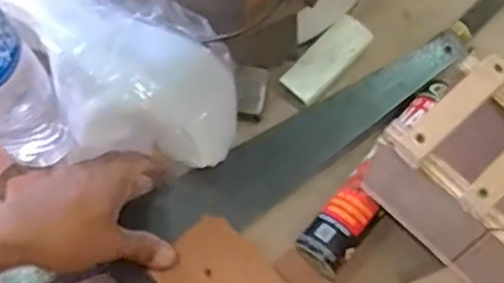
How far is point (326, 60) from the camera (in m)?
0.68
